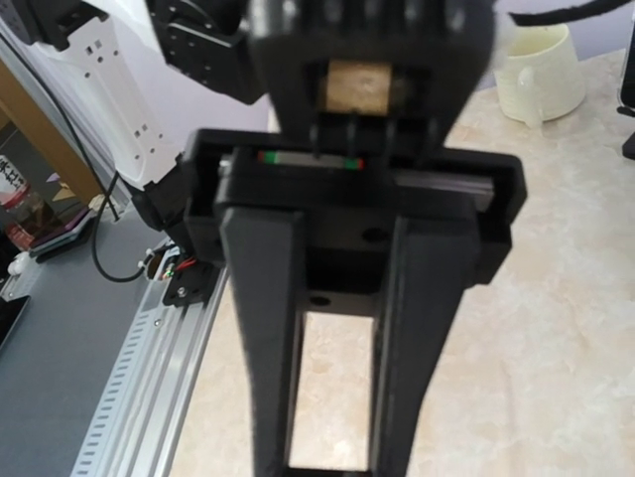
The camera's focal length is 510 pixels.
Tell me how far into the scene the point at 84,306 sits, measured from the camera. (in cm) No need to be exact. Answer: 70 centimeters
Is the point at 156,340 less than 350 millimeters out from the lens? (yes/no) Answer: no
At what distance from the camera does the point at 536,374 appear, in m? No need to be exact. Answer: 0.34 meters
